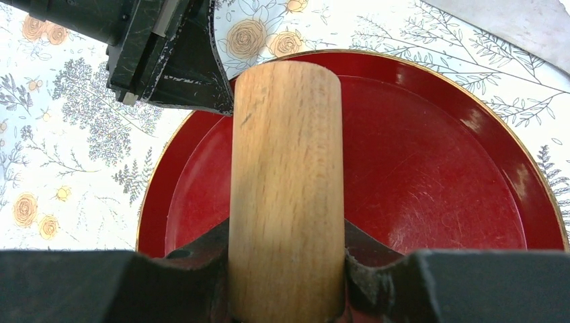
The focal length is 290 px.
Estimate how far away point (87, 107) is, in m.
0.311
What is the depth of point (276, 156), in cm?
7.8
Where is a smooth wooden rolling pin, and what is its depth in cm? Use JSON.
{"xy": [286, 257], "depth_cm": 7.4}
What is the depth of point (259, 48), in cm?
26.5
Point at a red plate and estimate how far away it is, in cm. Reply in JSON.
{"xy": [445, 188], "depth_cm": 21.0}
